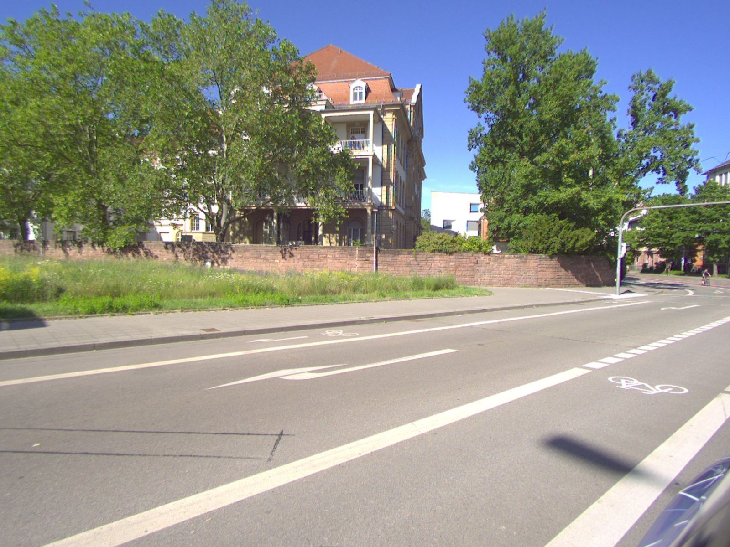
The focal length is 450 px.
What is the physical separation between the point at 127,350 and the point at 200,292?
6438mm

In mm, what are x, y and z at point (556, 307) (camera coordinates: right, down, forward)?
(7466, 1282, 18454)

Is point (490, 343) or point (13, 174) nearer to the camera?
point (490, 343)

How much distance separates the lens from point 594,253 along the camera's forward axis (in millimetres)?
36146

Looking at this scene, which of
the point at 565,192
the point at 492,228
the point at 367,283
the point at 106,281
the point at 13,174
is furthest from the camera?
the point at 492,228

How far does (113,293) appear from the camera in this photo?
12141mm

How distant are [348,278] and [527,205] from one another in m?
20.5

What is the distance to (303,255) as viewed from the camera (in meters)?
30.6

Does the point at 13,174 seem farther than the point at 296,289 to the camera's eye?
Yes

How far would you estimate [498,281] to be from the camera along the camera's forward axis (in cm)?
3166

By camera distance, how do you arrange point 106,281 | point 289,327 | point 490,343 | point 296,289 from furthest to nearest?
point 296,289 > point 106,281 > point 289,327 > point 490,343

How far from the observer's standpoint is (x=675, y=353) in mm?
8818

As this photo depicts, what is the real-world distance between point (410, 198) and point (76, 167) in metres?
34.0

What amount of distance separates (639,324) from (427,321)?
5.83m

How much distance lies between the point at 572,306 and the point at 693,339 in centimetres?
821

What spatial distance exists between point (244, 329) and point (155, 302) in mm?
3350

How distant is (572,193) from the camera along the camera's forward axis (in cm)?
3129

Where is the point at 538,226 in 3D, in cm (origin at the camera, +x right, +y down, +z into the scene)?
(1218, -322, 3314)

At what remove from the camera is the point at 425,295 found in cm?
1922

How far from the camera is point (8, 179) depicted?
3530 cm

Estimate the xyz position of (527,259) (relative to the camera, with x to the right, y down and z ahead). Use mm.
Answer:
(11171, -960, 32385)

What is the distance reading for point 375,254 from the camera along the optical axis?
98.0 ft

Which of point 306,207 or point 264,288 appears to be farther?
point 306,207
